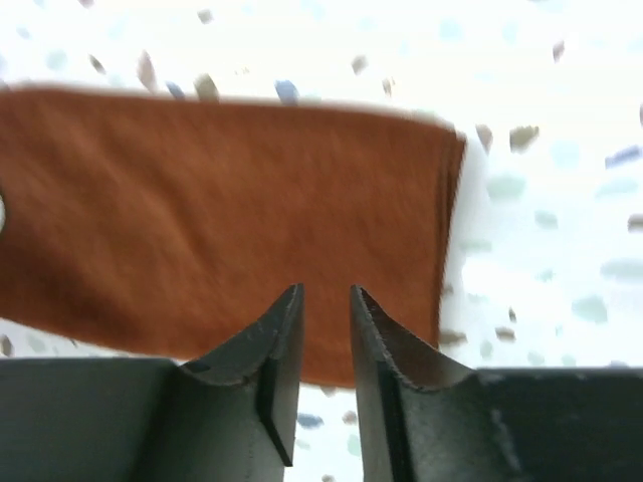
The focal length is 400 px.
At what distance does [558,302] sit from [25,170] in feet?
1.096

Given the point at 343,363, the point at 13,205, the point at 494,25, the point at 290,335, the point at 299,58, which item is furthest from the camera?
the point at 13,205

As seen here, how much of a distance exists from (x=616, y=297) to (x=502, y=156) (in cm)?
9.6

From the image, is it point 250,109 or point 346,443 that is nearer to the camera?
point 250,109

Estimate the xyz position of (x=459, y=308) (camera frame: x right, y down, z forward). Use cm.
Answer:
(7.5, 3.5, 22.7)

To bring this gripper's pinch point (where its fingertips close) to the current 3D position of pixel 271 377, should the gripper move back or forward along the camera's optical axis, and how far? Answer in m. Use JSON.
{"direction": "back", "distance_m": 0.075}

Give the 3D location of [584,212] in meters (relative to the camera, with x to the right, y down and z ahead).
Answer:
(0.129, -0.018, 0.199)

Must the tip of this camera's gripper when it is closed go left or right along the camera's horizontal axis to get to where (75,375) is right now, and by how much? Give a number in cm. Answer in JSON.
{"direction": "left", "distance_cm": 2.0}

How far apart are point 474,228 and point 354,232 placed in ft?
0.214

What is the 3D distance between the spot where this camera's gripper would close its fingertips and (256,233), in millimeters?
96

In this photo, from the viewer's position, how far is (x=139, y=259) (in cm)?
25.5

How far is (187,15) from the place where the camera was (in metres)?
0.221

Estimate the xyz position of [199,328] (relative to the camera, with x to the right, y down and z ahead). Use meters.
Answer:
(-0.084, 0.053, 0.254)

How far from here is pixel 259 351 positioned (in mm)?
85

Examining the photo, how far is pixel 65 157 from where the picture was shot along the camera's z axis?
0.244 metres

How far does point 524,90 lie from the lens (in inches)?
7.54

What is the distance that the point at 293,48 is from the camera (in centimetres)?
21.2

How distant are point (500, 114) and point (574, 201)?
5.8 cm

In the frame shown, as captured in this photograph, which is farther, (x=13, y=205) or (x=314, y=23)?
(x=13, y=205)

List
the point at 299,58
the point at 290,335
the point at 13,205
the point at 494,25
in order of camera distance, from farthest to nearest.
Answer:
1. the point at 13,205
2. the point at 299,58
3. the point at 494,25
4. the point at 290,335

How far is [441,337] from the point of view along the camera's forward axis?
0.768 feet

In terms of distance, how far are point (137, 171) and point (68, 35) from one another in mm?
96

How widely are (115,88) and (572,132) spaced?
26.1cm

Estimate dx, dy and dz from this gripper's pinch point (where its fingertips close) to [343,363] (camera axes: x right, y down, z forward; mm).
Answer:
(10, 53, 92)

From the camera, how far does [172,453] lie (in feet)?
0.124

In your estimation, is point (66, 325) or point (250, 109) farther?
point (66, 325)

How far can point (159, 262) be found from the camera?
9.94 inches
